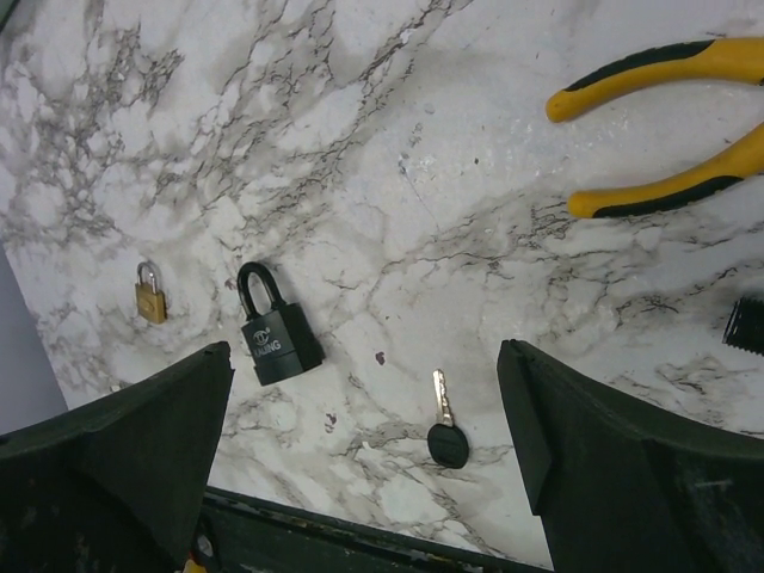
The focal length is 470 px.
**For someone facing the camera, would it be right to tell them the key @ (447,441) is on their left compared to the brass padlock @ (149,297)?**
yes

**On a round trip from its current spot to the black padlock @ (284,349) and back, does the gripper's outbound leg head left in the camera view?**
yes

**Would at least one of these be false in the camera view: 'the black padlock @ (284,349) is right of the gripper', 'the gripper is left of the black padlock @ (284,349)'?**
yes

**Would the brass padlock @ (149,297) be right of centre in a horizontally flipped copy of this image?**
yes

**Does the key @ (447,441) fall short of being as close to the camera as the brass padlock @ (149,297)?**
no

